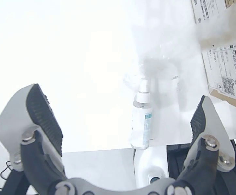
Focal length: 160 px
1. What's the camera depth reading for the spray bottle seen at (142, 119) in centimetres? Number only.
29.6
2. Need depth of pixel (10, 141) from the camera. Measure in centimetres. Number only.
8.0
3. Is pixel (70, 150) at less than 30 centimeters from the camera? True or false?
false
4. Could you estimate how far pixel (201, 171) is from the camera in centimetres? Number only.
6.9
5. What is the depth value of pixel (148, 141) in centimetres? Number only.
31.4
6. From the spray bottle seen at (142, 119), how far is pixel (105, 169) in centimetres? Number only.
91.0
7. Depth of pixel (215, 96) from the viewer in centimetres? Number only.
28.2
